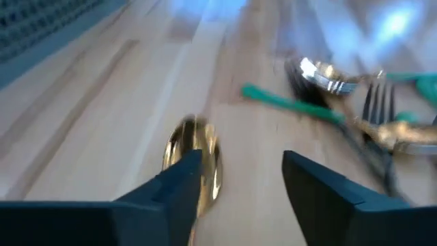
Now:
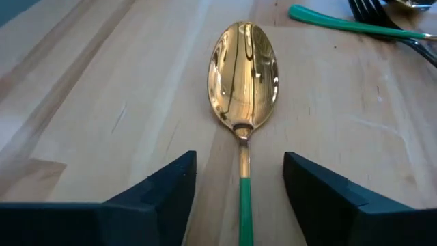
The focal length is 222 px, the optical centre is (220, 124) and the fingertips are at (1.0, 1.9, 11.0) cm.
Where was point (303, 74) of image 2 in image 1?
[247, 155]
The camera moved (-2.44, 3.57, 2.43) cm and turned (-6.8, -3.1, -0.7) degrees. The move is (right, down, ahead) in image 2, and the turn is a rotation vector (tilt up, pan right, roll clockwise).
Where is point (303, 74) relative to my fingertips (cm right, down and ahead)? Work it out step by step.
Same point in image 1: (247, 155)
Lens distortion: small
With the camera's turn undone = (247, 155) rotated by (6.8, 3.1, 0.7) degrees = (259, 129)
Disparity in y = 129 - 74 = 55 px
Pixels from centre = 129 - 124 = 5 px
Depth = (focal length * move down - pixels from centre * move ahead) / disparity = (222 * 3.57 - 5 * 2.43) / 55 = (792.54 - 12.15) / 55 = 780.39 / 55 = 14.2 cm
Right of the camera = (x - centre x) * depth / focal length = (303 - 220) * 14.2 / 222 = 5.3 cm
Down from the camera = (y - centre y) * depth / focal length = (74 - 124) * 14.2 / 222 = -3.2 cm
From the fingertips = (right, down, depth) - fingertips = (5.3, -3.2, 14.2) - (1.0, 1.9, 11.0) = (4.3, -5.1, 3.2) cm
Between the fingers? no
